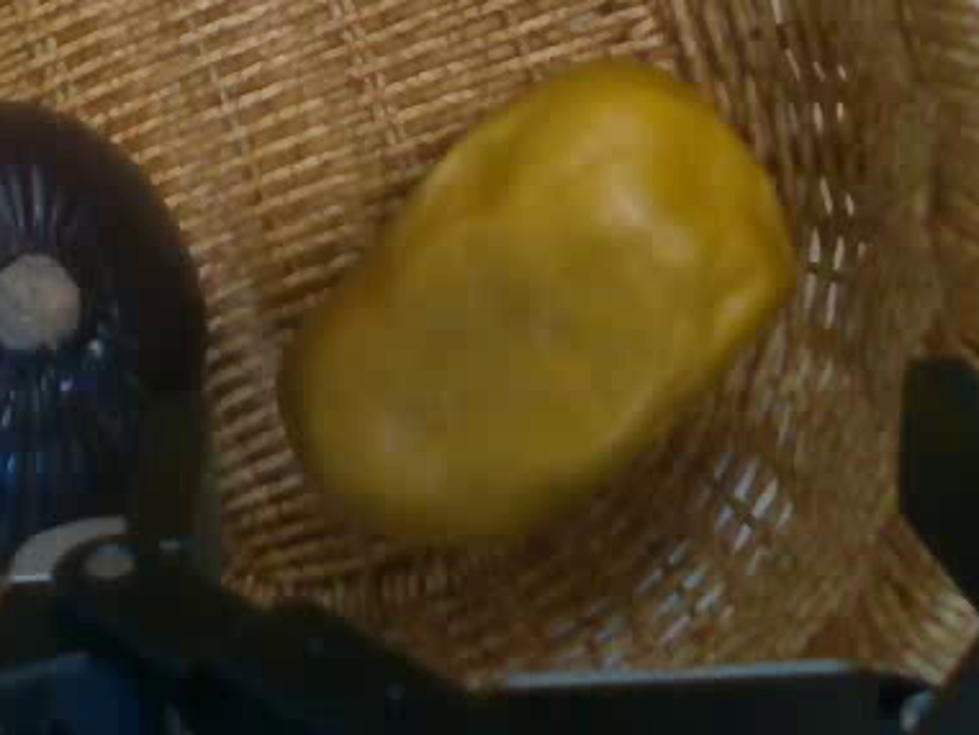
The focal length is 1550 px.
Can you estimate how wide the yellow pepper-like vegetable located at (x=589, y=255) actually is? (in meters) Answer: Something like 0.055 m.
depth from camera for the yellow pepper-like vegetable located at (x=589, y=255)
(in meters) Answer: Looks like 0.244 m.
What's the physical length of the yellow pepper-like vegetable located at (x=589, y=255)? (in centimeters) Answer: 9.1 cm, roughly.
